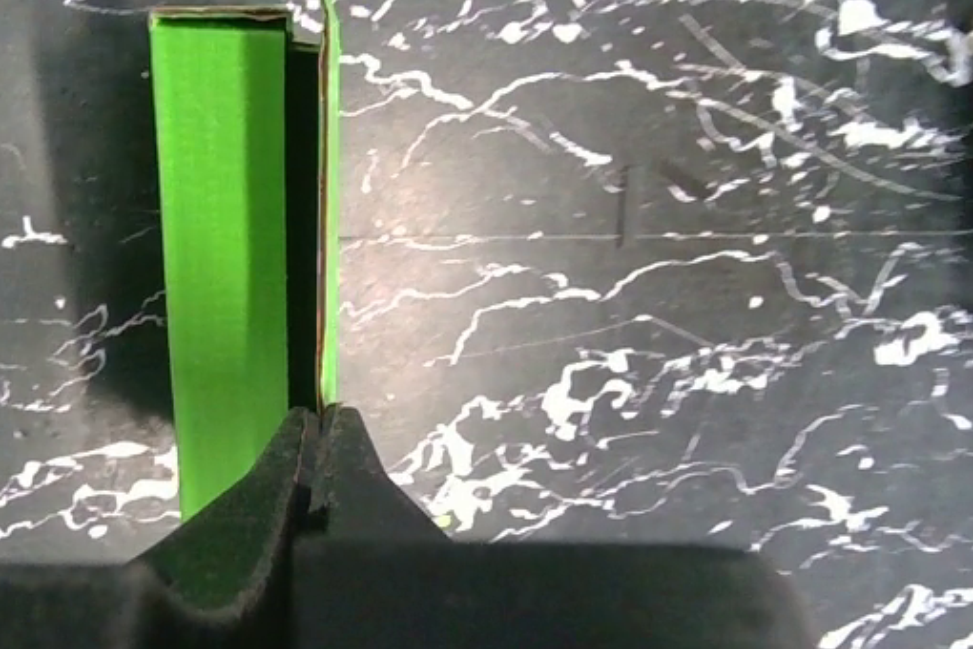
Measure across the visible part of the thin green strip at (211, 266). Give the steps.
Physical span ≈ 2.6 cm
Edges: (164, 267), (284, 266)
Span in the image = √((284 - 164)² + (267 - 266)²) = 120 px
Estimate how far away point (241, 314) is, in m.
0.18
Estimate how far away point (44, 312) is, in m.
0.23
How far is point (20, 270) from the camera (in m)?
0.23
